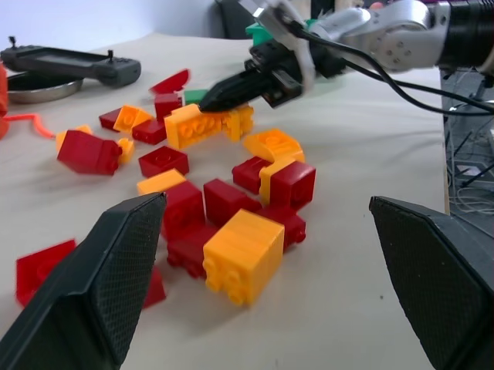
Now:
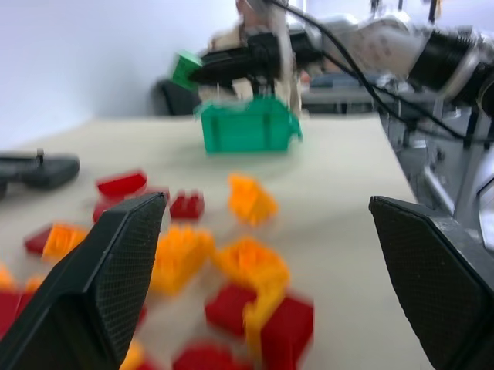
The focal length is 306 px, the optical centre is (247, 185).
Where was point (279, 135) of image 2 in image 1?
hidden
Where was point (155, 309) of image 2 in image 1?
[197, 166]
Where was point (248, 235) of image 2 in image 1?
[279, 131]
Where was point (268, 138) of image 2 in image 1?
hidden
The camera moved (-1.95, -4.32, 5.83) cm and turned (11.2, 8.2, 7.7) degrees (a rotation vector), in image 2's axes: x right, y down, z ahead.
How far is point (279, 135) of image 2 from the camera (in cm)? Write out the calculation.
Match in image 1: hidden, so can't triangulate
Depth by eye ≈ 51.5 cm
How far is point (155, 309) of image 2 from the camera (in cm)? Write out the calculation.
Match in image 1: (197, 166)
Lens distortion: small
Without the rotation = (197, 166) rotated by (-11.2, -8.2, -7.7) degrees = (152, 237)
Disparity in y = 237 - 309 = -72 px
Pixels from centre = 237 - 185 = 52 px
Depth = (focal length * move down - pixels from centre * move ahead) / disparity = (306 * (-4.32) - 52 * 5.83) / (-72) = (-1321.92 - 303.16) / (-72) = -1625.08 / (-72) = 22.6 cm
